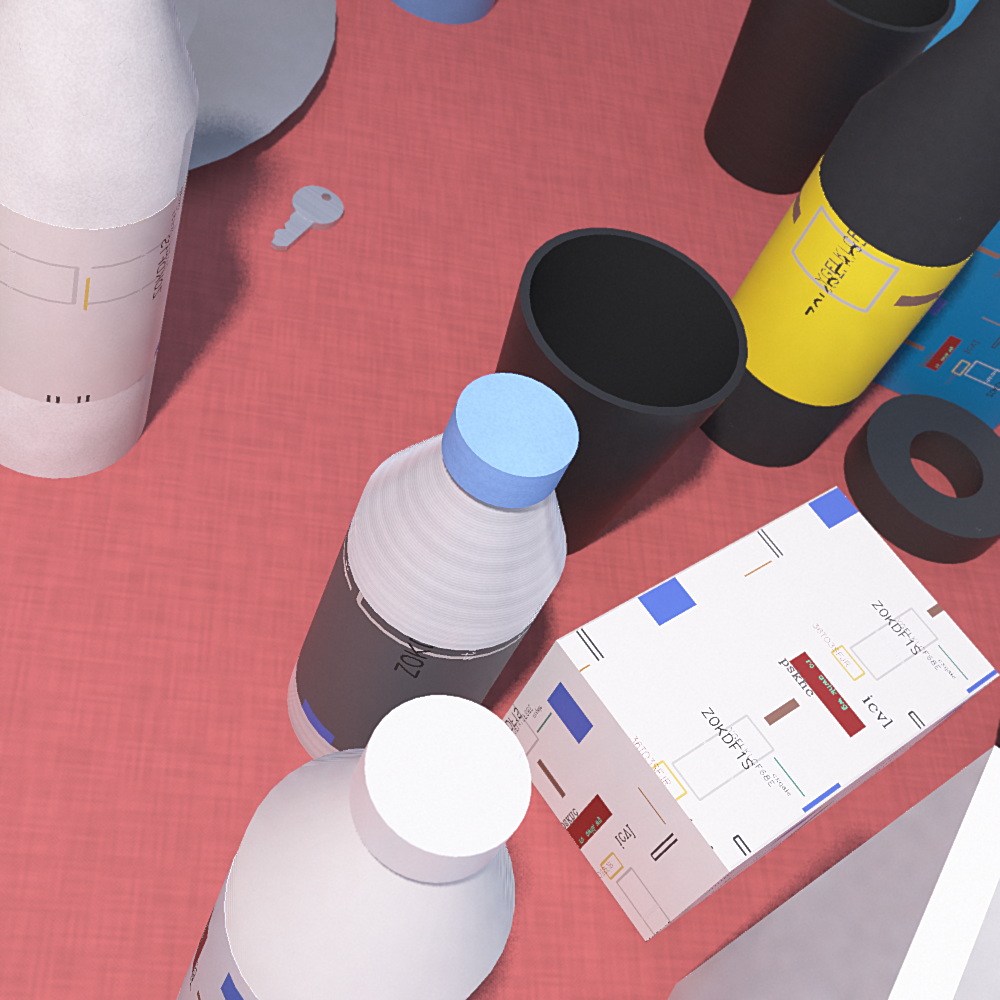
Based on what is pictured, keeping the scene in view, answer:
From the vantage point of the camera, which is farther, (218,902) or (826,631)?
(826,631)

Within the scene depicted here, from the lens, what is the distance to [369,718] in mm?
404

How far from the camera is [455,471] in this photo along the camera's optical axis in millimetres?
337

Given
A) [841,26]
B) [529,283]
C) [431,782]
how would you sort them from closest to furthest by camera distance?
[431,782] → [529,283] → [841,26]

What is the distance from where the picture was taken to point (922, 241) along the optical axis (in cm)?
46.2

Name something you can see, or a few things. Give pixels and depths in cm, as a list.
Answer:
- key [308, 215]: 55.8 cm
- cup [626, 349]: 49.2 cm

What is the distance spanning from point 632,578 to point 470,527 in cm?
17.6

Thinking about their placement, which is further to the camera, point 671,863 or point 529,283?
point 529,283

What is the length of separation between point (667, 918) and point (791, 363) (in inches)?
7.98

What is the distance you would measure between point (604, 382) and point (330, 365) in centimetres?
10.0

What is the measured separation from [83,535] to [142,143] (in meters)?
0.144

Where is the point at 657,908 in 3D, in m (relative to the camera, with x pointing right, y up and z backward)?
(0.046, -0.119, -0.423)

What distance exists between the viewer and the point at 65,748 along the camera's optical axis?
416 mm

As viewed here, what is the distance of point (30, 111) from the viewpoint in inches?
13.73

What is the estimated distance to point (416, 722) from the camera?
0.838 ft

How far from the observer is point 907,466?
0.556 m

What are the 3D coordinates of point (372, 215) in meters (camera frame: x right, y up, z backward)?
(-0.051, 0.113, -0.574)

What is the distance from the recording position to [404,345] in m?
0.540
